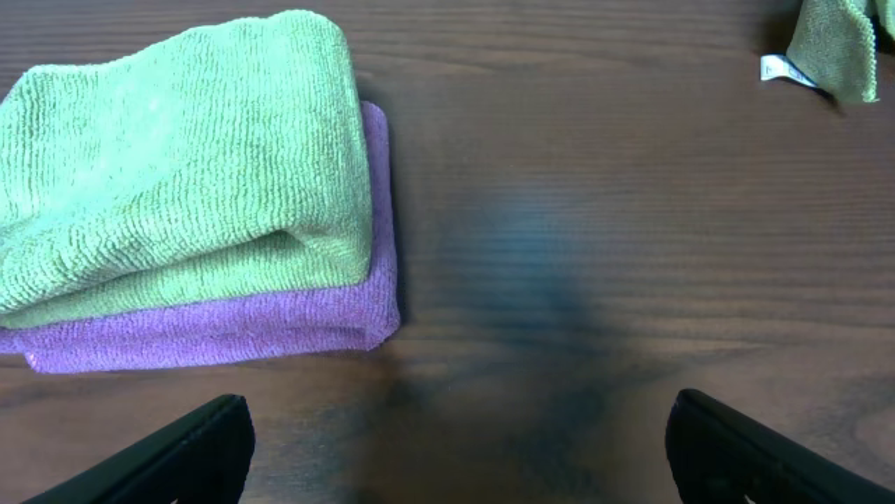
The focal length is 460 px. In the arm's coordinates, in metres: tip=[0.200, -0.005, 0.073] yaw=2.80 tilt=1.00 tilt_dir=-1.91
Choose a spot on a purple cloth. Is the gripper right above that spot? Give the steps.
Purple cloth: at (271, 324)
Where the gripper would land: (447, 463)
Offset right in the image ≈ -0.066 m
Offset up in the image ≈ 0.045 m
Image right, in the arm's axes = (cos(yaw), sin(yaw)) = (cos(2.80), sin(2.80)) = (-0.942, 0.335)
Image up, in the arm's axes = (-sin(yaw), cos(yaw)) = (-0.335, -0.942)
Move = offset right × image right + offset up × image up = -0.066 × (-0.942, 0.335) + 0.045 × (-0.335, -0.942) = (0.047, -0.065) m
Goal = tip + move = (0.200, -0.005) + (0.047, -0.065) = (0.247, -0.070) m
Distance to move = √(0.047² + (-0.065)²) = 0.080 m
Lined up (within 0.02 m)? 0.080 ≥ 0.02, so no
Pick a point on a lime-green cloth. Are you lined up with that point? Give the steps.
Lime-green cloth: at (185, 172)
Where the gripper would land: (447, 463)
Offset right in the image ≈ -0.077 m
Offset up in the image ≈ 0.068 m
Image right, in the arm's axes = (cos(yaw), sin(yaw)) = (cos(2.80), sin(2.80)) = (-0.942, 0.335)
Image up, in the arm's axes = (-sin(yaw), cos(yaw)) = (-0.335, -0.942)
Move = offset right × image right + offset up × image up = -0.077 × (-0.942, 0.335) + 0.068 × (-0.335, -0.942) = (0.050, -0.090) m
Goal = tip + move = (0.200, -0.005) + (0.050, -0.090) = (0.250, -0.095) m
Distance to move = √(0.050² + (-0.090)²) = 0.103 m
Lined up (within 0.02 m)? 0.103 ≥ 0.02, so no
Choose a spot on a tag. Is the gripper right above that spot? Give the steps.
Tag: at (778, 67)
Where the gripper would land: (447, 463)
Offset right in the image ≈ 0.199 m
Offset up in the image ≈ 0.220 m
Image right, in the arm's axes = (cos(yaw), sin(yaw)) = (cos(2.80), sin(2.80)) = (-0.942, 0.335)
Image up, in the arm's axes = (-sin(yaw), cos(yaw)) = (-0.335, -0.942)
Move = offset right × image right + offset up × image up = 0.199 × (-0.942, 0.335) + 0.220 × (-0.335, -0.942) = (-0.261, -0.141) m
Goal = tip + move = (0.200, -0.005) + (-0.261, -0.141) = (-0.061, -0.146) m
Distance to move = √((-0.261)² + (-0.141)²) = 0.297 m
Lined up (within 0.02 m)? 0.297 ≥ 0.02, so no
